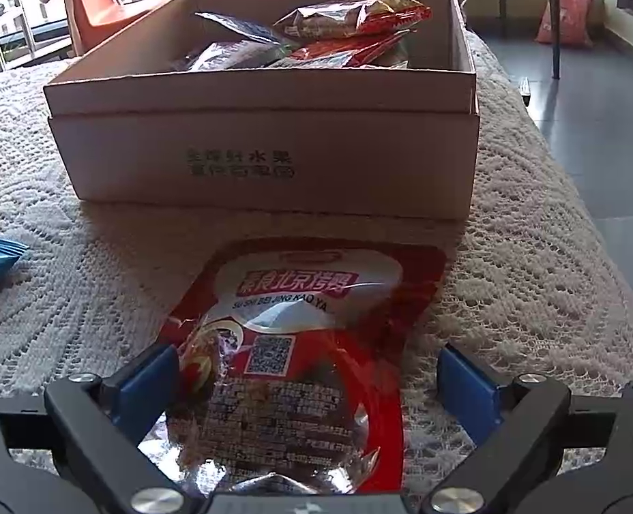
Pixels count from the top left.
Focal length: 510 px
the red snack pouch at (301, 358) vs pixel (402, 322) farther - pixel (402, 322)
est. distance the red snack pouch at (301, 358) to pixel (402, 322) - 4 cm
depth offset pixel (531, 24) relative to pixel (96, 187) - 167 cm
depth at pixel (413, 350) - 16 cm
dist pixel (511, 360) to pixel (423, 187) - 8 cm
